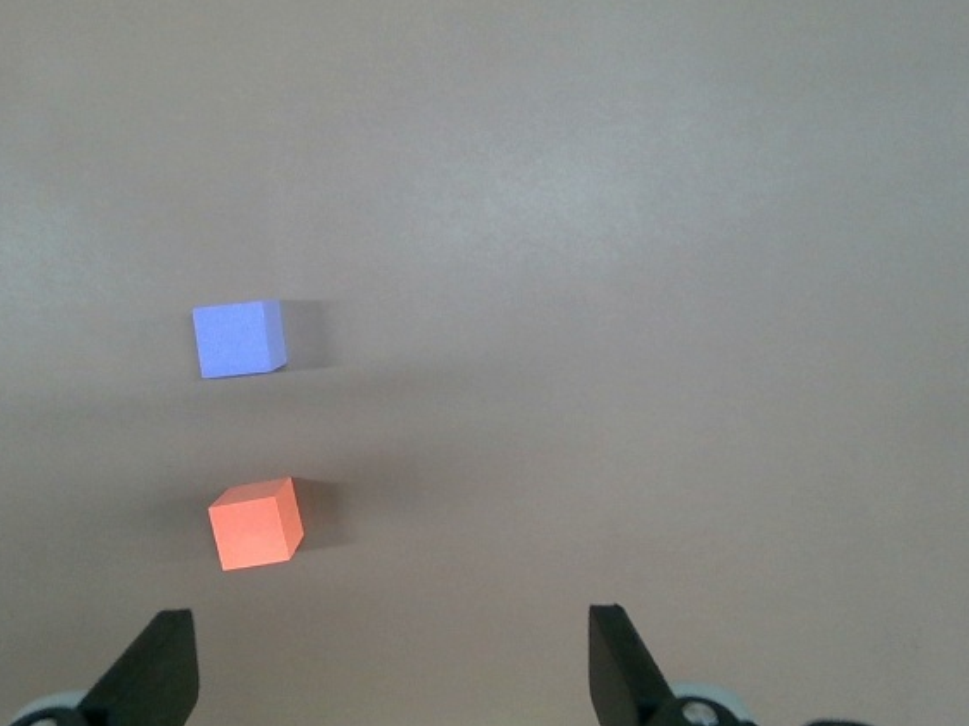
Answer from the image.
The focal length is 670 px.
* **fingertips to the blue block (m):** 0.432
